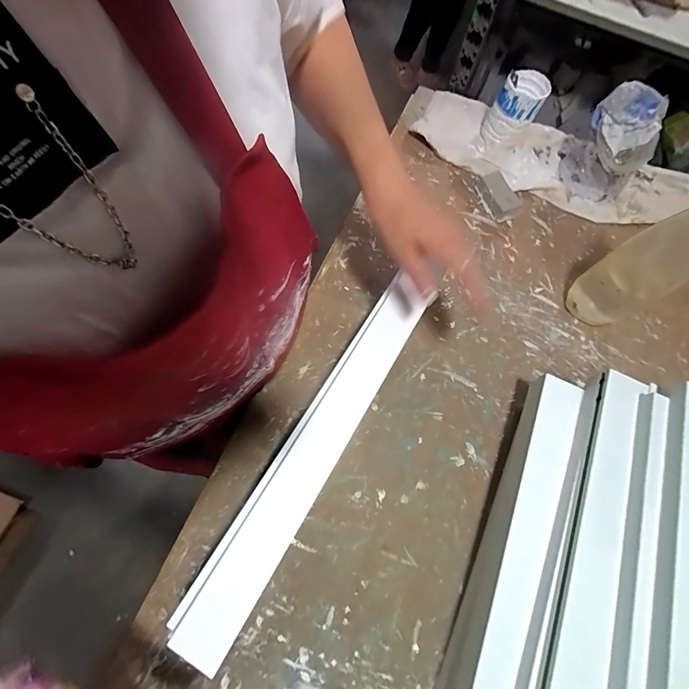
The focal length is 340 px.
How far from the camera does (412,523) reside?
35.8 cm

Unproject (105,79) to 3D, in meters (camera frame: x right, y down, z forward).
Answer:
(-0.096, -0.106, 0.138)

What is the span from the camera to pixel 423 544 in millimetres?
351

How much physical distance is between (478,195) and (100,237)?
51.9 centimetres

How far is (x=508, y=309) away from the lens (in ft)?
1.511

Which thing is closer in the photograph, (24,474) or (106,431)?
(106,431)

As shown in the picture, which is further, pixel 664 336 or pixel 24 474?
pixel 24 474

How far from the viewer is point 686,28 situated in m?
0.917

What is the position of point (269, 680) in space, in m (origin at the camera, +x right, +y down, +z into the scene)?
(-0.066, 0.296, 0.303)

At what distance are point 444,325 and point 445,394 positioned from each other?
0.092m

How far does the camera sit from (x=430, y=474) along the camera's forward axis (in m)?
0.375

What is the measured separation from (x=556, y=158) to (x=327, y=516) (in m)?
0.666

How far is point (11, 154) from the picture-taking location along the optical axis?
127 millimetres

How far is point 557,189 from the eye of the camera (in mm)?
538

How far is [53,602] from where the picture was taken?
97.7 cm

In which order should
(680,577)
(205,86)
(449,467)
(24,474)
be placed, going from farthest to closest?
1. (24,474)
2. (449,467)
3. (680,577)
4. (205,86)

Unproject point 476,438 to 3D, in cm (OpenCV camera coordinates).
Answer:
(15.1, 10.7, 39.2)

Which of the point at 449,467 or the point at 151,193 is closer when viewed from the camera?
the point at 151,193

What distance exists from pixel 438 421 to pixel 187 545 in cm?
28.8

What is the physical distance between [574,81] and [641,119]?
1.160m

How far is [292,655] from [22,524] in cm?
121.5

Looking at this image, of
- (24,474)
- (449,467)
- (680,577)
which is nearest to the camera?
(680,577)

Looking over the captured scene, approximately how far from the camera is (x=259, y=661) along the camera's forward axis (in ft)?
1.005
